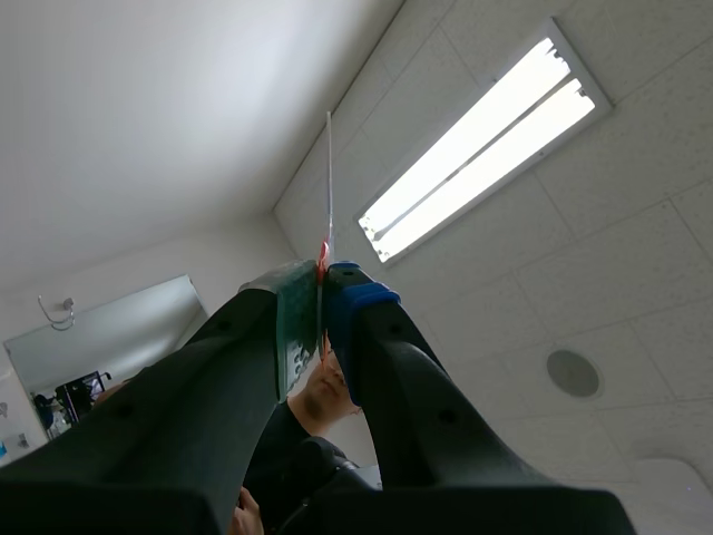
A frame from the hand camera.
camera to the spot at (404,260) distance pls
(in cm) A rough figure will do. The spot at (404,260) sits about 207 cm away.
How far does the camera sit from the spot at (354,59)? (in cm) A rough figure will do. It's 178 cm away.
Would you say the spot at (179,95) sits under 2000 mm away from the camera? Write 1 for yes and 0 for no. 1
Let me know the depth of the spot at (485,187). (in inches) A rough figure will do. The spot at (485,187) sits about 63 in away.
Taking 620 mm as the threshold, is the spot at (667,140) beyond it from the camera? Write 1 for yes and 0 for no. 1
